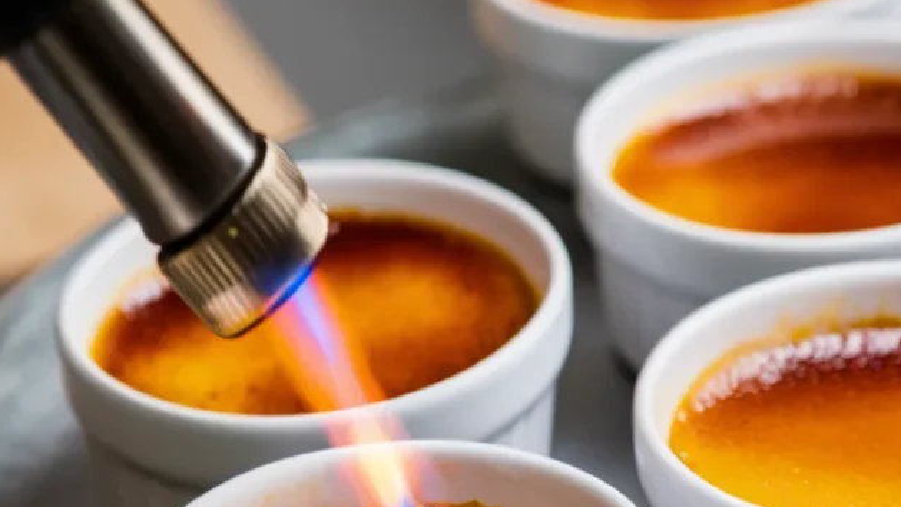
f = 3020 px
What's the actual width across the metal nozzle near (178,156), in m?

0.022 meters

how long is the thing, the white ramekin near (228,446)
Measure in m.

0.095 meters

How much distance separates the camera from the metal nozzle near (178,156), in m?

0.469 meters

